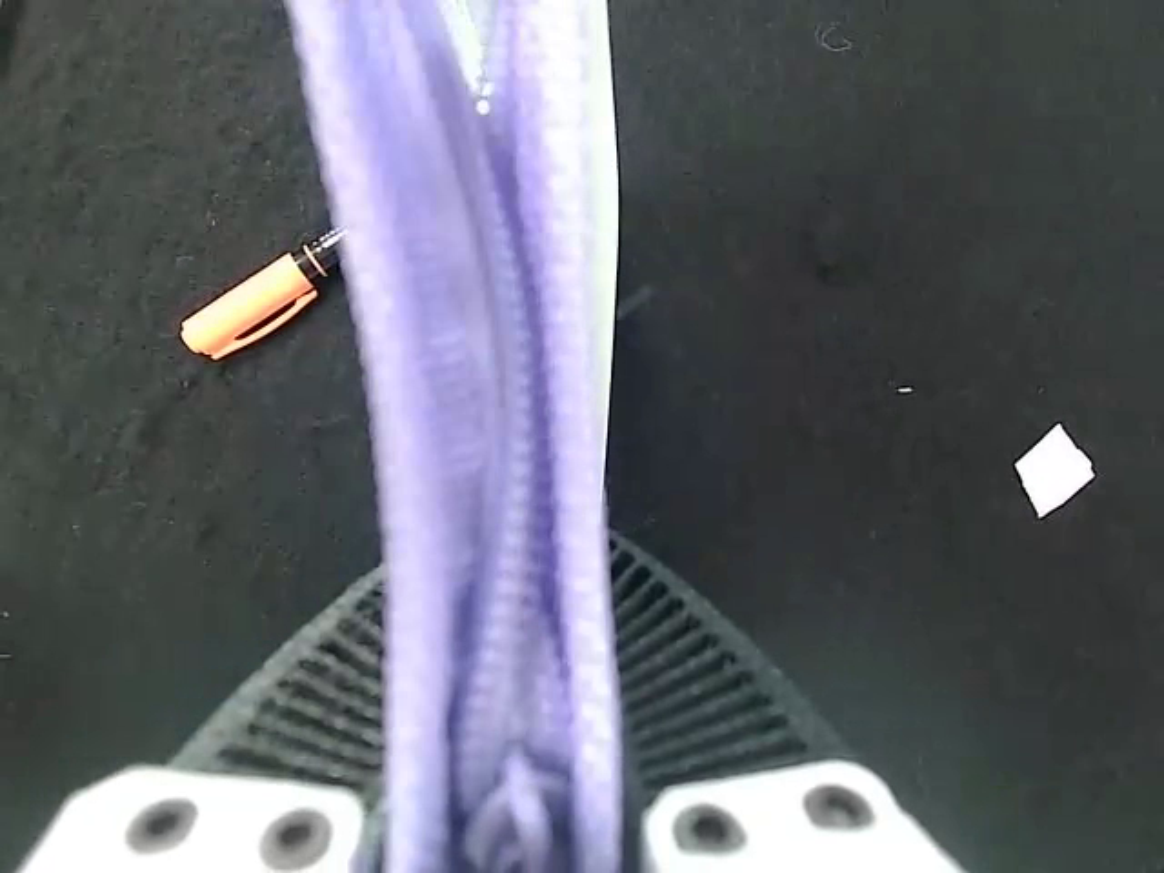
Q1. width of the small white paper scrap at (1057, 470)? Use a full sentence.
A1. In reality, the small white paper scrap at (1057, 470) is 2.3 centimeters wide.

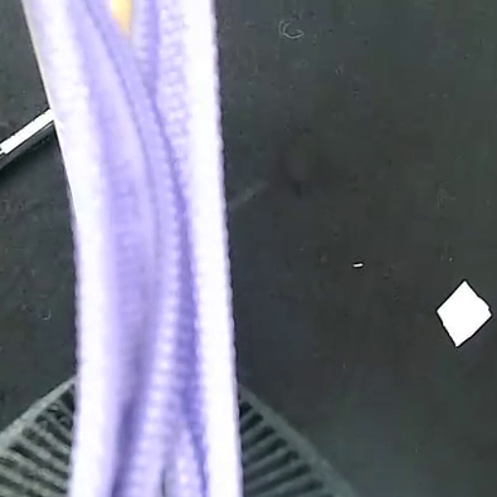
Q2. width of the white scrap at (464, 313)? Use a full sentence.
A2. In reality, the white scrap at (464, 313) is 2.2 centimeters wide.

